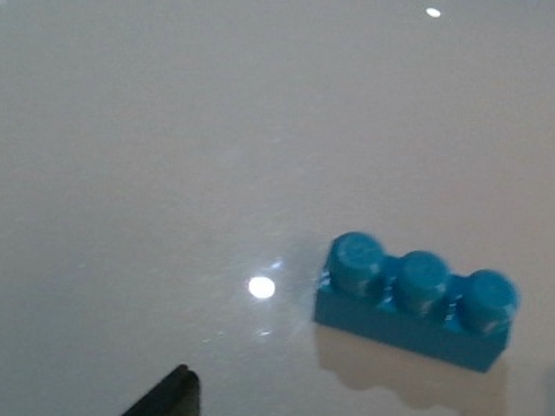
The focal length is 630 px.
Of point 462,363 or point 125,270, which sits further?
point 125,270

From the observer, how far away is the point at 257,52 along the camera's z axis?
54.7 cm

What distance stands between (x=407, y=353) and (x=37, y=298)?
223 millimetres

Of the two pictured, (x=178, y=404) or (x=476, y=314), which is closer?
(x=178, y=404)

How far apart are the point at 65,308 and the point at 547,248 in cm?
30.2

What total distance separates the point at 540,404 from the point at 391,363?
0.08 meters

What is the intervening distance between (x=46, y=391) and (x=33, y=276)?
8.1cm

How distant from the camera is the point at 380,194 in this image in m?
0.43

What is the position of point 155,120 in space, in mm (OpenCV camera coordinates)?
(-91, -65, 493)

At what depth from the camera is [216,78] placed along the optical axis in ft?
1.72

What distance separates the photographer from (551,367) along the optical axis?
33.3cm

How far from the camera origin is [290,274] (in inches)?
15.25

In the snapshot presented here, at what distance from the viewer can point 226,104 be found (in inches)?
19.82

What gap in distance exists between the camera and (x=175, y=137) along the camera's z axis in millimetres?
478

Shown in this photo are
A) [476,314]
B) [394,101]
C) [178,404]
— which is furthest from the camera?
[394,101]

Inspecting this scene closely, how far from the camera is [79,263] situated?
404 mm

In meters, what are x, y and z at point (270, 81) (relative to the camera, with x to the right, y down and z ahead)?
(-0.005, -0.102, 0.522)

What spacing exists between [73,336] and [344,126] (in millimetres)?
243

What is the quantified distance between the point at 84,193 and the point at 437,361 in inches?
10.31

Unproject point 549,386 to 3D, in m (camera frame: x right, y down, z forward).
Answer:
(0.149, 0.098, 0.325)

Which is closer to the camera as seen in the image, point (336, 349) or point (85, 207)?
point (336, 349)

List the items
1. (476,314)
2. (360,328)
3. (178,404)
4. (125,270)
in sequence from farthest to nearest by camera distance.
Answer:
(125,270) > (360,328) > (476,314) > (178,404)

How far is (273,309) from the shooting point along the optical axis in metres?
0.37
